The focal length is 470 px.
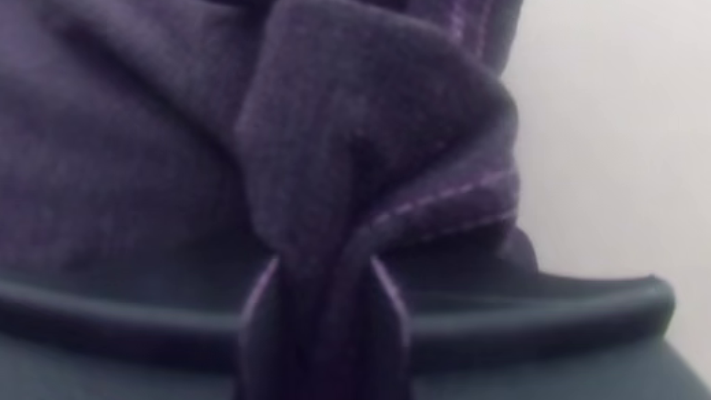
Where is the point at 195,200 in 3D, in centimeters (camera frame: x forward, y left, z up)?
(11.6, 4.0, -0.1)

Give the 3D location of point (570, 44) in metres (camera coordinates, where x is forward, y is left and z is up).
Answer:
(0.128, -0.067, 0.044)

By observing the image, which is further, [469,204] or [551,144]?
[551,144]

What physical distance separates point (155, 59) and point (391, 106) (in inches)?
2.69

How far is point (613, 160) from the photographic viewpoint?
0.128m

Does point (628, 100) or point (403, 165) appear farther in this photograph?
point (628, 100)

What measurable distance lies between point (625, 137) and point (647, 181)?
0.016 meters

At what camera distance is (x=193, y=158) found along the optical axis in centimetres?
11.6

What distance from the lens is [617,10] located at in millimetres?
125

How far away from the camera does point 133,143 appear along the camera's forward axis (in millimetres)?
114

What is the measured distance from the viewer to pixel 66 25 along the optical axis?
0.378 feet

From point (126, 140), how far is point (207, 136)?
2.3cm

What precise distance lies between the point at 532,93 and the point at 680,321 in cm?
9.4

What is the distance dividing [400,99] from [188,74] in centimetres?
6.0

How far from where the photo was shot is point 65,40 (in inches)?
4.56

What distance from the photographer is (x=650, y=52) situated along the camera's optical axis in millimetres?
124

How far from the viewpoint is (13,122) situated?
0.379 ft

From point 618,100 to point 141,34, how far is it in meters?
0.142

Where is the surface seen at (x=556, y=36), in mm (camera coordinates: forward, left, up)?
(129, -63, 47)

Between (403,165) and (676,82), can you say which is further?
(676,82)

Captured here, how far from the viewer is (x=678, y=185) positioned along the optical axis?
4.93 inches
